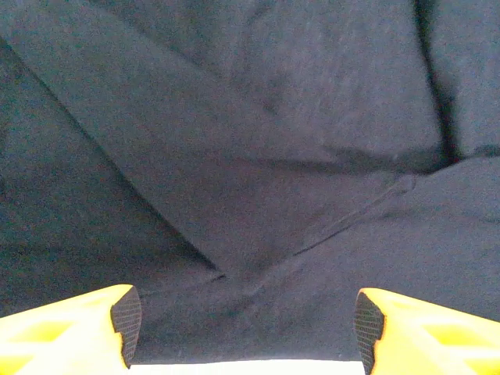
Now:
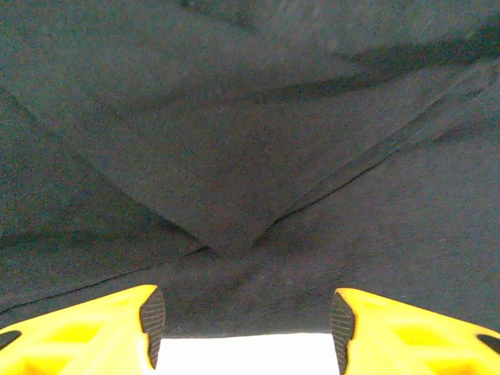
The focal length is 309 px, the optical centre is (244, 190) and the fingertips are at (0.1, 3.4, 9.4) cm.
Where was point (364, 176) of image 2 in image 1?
[338, 236]
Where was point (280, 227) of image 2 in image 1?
[279, 267]
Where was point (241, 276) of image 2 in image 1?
[243, 304]
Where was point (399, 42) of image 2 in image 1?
[360, 150]
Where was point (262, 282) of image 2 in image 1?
[256, 310]
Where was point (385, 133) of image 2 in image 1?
[363, 205]
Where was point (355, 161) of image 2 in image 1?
[341, 221]
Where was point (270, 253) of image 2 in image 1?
[268, 287]
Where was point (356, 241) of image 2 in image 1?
[329, 284]
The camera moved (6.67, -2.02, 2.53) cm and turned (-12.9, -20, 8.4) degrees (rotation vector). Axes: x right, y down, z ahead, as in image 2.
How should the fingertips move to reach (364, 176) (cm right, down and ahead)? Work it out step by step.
Same point in image 1: (338, 236)
Lens distortion: small
Without the rotation = (338, 236) rotated by (12.9, 20, -8.4) degrees = (477, 142)
Disparity in x = 477 - 364 = 113 px
Pixels from centre = 477 - 244 = 233 px
Depth = (focal length × move right - pixels from centre × move ahead) / disparity = (309 × 6.67 - 233 × 2.53) / 113 = (2061.03 - 589.49) / 113 = 1471.54 / 113 = 13.0 cm
Right of the camera = (x - centre x) × depth / focal length = (364 - 244) × 13.0 / 309 = 5.0 cm
Down from the camera = (y - centre y) × depth / focal length = (176 - 190) × 13.0 / 309 = -0.6 cm
From the fingertips = (right, down, depth) - fingertips = (5.0, -0.6, 13.0) - (0.1, 3.4, 9.4) = (4.9, -4.0, 3.6) cm
Between the fingers? no
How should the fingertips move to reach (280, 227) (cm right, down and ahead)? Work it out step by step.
Same point in image 1: (279, 267)
Lens distortion: small
Without the rotation = (279, 267) rotated by (12.9, 20, -8.4) degrees = (402, 185)
Disparity in x = 402 - 280 = 122 px
Pixels from centre = 402 - 244 = 158 px
Depth = (focal length × move right - pixels from centre × move ahead) / disparity = (309 × 6.67 - 158 × 2.53) / 122 = (2061.03 - 399.74) / 122 = 1661.29 / 122 = 13.6 cm
Right of the camera = (x - centre x) × depth / focal length = (280 - 244) × 13.6 / 309 = 1.6 cm
Down from the camera = (y - centre y) × depth / focal length = (227 - 190) × 13.6 / 309 = 1.6 cm
From the fingertips = (right, down, depth) - fingertips = (1.6, 1.6, 13.6) - (0.1, 3.4, 9.4) = (1.5, -1.8, 4.2) cm
Between the fingers? no
